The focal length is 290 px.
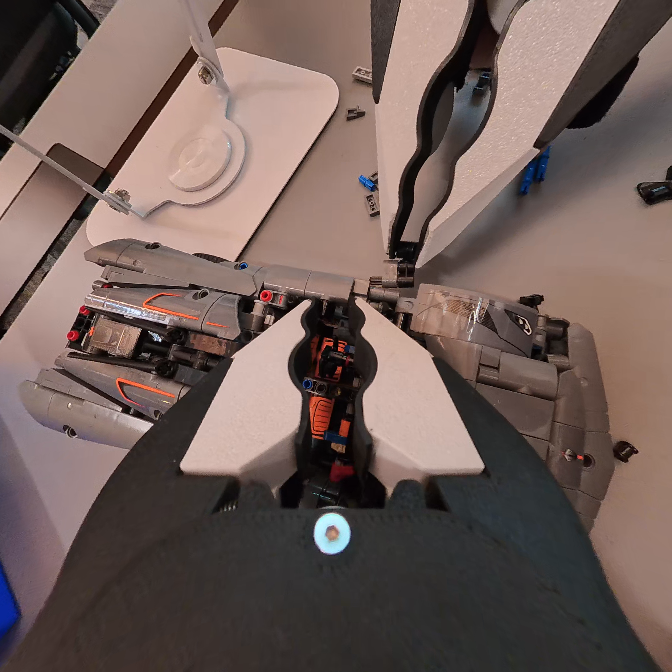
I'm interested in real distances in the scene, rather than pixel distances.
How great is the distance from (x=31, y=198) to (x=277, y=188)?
28.7 centimetres

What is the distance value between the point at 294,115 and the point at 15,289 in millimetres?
314

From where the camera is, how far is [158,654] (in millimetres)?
38

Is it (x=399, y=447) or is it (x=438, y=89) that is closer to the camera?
(x=399, y=447)

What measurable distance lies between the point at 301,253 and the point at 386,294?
0.09 meters

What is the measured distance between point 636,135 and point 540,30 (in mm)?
154

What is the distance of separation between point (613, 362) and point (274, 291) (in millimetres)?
187

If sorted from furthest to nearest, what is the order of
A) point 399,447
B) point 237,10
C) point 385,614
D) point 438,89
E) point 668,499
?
point 237,10 > point 668,499 > point 438,89 > point 399,447 > point 385,614

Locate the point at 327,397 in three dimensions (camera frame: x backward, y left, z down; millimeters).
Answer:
(-151, 4, 32)

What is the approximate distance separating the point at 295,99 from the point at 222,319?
21.8 centimetres

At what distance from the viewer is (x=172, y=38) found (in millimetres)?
303

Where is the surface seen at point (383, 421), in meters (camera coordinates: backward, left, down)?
(-0.074, -0.012, 0.021)

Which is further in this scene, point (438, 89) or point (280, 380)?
point (438, 89)

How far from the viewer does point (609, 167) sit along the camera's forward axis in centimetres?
17.8

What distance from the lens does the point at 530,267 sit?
17.8cm

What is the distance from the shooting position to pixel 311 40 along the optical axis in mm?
256

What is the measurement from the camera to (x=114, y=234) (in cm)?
26.0

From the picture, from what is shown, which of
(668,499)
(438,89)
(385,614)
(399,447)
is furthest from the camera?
(668,499)

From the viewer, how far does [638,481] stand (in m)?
0.15

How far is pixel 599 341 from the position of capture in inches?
6.38

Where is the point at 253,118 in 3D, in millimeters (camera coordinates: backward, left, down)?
(-249, 71, -188)

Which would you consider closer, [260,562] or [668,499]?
[260,562]

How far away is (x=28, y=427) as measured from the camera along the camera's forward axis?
0.24 meters
